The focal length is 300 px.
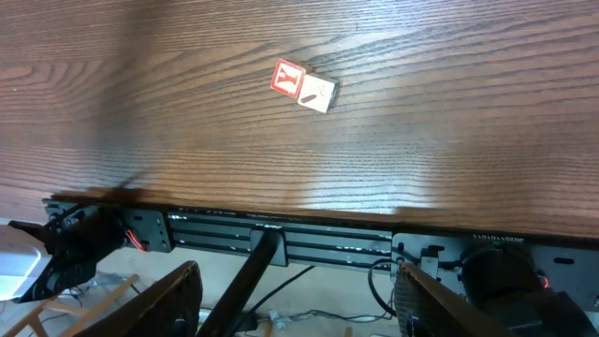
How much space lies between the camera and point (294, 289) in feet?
3.812

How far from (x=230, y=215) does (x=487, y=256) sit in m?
0.290

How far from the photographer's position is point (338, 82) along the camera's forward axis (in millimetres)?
315

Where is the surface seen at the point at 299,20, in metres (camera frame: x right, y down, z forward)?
(0.003, -0.148, 0.304)

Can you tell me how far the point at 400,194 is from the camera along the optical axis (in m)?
0.338

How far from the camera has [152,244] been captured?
17.51 inches

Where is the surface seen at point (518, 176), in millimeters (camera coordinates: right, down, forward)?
(219, 9, 296)

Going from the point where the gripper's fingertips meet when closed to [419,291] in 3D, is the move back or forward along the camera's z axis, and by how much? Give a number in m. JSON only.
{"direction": "back", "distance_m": 0.018}

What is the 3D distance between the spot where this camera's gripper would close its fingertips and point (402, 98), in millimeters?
255

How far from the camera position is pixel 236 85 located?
349mm

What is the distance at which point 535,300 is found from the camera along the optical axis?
0.654 feet

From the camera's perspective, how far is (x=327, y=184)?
1.183ft

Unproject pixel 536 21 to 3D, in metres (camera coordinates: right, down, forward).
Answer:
(0.200, -0.121, 0.251)

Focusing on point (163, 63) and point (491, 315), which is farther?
point (163, 63)

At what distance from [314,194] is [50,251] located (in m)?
0.302

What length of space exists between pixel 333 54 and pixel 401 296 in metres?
0.265

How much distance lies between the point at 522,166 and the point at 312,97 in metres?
0.215

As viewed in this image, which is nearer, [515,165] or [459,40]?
[459,40]

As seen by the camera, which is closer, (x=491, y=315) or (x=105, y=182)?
(x=491, y=315)

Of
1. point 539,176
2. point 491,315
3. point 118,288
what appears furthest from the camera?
point 118,288

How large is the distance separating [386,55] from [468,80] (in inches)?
3.12

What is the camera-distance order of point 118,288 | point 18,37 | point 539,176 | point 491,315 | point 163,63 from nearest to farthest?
1. point 491,315
2. point 539,176
3. point 163,63
4. point 18,37
5. point 118,288

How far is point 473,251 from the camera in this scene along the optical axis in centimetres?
28.1

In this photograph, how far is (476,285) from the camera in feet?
0.714

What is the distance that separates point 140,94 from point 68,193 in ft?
0.827

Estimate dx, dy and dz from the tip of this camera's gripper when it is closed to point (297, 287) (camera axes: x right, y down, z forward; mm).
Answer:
(2, 424, 1060)

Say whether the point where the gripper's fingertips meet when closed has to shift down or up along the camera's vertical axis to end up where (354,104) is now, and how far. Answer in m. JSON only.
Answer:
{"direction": "up", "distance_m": 0.101}
